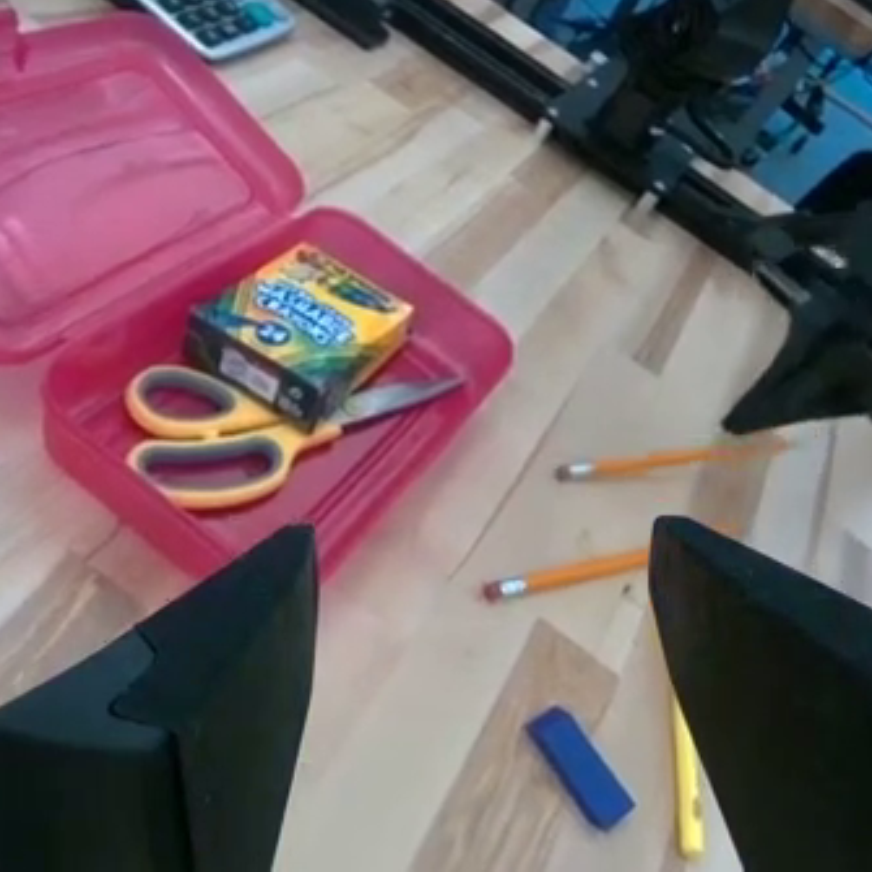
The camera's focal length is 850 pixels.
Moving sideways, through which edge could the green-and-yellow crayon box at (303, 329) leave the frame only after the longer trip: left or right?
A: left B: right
B
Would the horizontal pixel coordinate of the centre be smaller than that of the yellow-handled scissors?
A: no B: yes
A
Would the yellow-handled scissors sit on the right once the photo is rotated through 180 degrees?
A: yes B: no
A
